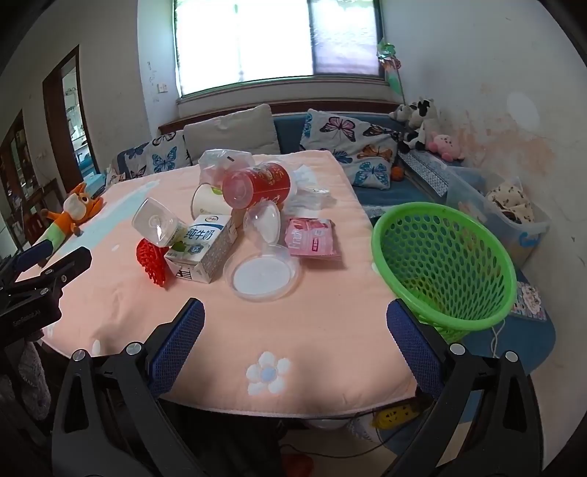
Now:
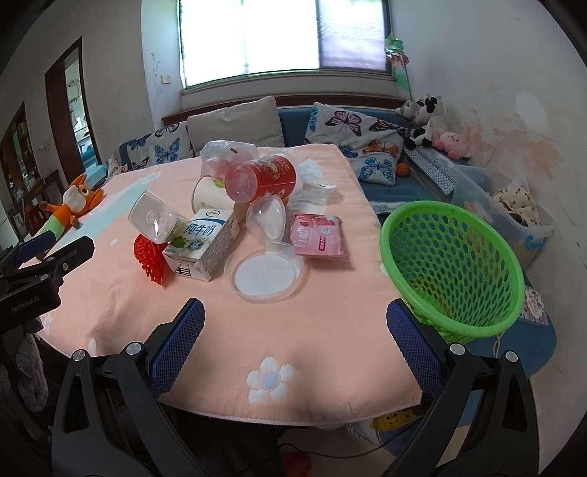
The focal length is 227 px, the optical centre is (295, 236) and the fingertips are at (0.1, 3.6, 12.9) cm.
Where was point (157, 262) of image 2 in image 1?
[158, 265]
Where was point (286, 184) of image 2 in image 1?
[281, 190]
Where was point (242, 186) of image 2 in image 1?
[239, 192]
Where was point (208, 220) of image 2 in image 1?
[207, 225]
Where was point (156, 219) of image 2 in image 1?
[159, 224]
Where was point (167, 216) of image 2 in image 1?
[169, 221]
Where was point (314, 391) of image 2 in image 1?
[310, 384]
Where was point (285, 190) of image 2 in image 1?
[280, 196]
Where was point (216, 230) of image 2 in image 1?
[215, 235]
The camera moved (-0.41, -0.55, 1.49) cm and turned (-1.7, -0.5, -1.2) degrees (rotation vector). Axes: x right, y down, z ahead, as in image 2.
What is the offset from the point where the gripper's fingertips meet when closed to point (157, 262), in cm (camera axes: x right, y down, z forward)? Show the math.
In image 1: (158, 265)
Lens distortion: too large to triangulate
Estimated depth ~ 25.2 cm
Right of the camera ~ -17.9 cm
Down from the camera ~ 3.3 cm
From the fingertips = (right, down, depth) - fingertips = (-17.9, 3.3, 25.2) - (0.1, 3.6, 12.9) = (-18.0, -0.3, 12.3) cm
Between the fingers? no
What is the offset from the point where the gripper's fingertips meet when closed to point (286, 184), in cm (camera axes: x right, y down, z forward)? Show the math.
In image 1: (281, 190)
Lens distortion: small
Without the rotation = (281, 190) rotated by (1.7, 0.5, 1.2) degrees = (284, 183)
Disparity in x = 284 - 286 = -2 px, too small to triangulate
Estimated depth ~ 34.1 cm
Right of the camera = (x - centre x) * depth / focal length = (286 - 295) * 34.1 / 227 = -1.4 cm
Down from the camera = (y - centre y) * depth / focal length = (184 - 236) * 34.1 / 227 = -7.8 cm
From the fingertips = (right, down, depth) - fingertips = (-1.4, -7.8, 34.1) - (0.1, 3.6, 12.9) = (-1.5, -11.4, 21.2) cm
Between the fingers? no
